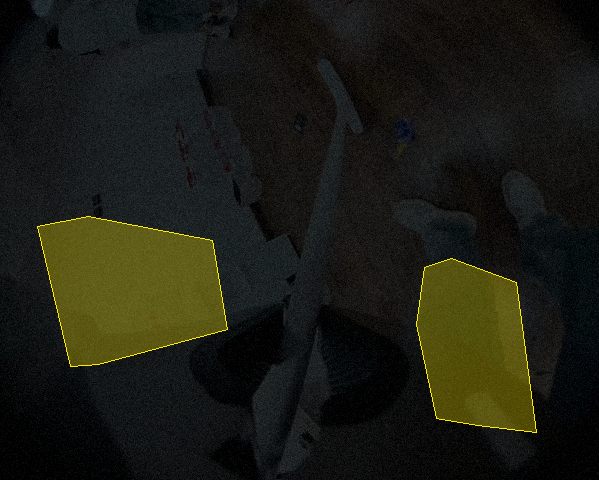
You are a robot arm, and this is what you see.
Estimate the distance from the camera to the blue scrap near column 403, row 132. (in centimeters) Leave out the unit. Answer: 34.5
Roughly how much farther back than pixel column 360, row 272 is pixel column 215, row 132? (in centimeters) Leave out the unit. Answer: 24.4
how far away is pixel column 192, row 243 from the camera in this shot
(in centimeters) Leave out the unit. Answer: 105.4
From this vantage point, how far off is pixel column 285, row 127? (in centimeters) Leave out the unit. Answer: 71.3
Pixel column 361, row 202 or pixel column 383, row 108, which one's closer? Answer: pixel column 383, row 108
